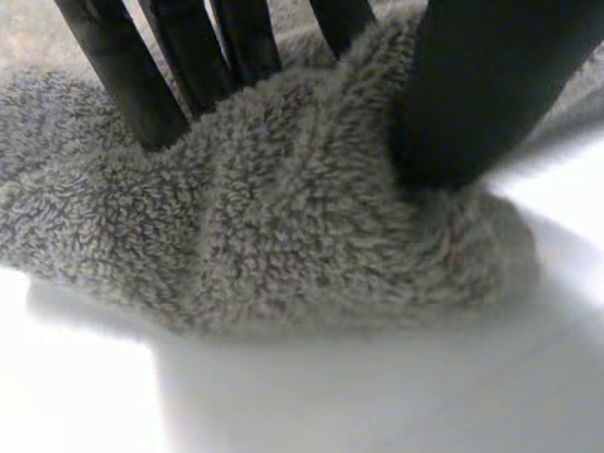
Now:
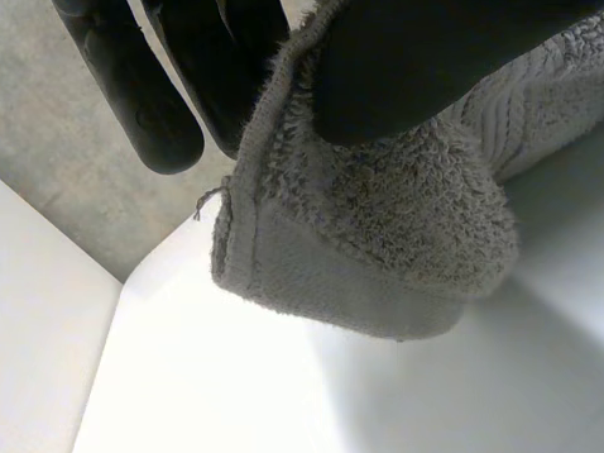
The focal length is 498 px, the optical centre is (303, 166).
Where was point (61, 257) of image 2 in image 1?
out of view
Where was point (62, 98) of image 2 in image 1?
out of view
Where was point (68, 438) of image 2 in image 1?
out of view
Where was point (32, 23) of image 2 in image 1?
out of view
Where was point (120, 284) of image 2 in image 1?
out of view
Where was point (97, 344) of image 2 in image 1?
out of view
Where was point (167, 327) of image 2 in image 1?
out of view
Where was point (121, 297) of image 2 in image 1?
out of view
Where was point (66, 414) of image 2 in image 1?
out of view
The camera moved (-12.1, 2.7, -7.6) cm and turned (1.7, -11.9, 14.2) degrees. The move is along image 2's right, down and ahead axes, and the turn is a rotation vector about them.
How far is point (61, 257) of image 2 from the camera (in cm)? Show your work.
Same point in image 1: out of view, so can't triangulate
Estimated depth: about 58.7 cm
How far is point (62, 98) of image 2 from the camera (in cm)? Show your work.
Same point in image 1: out of view, so can't triangulate
Estimated depth: about 60.0 cm
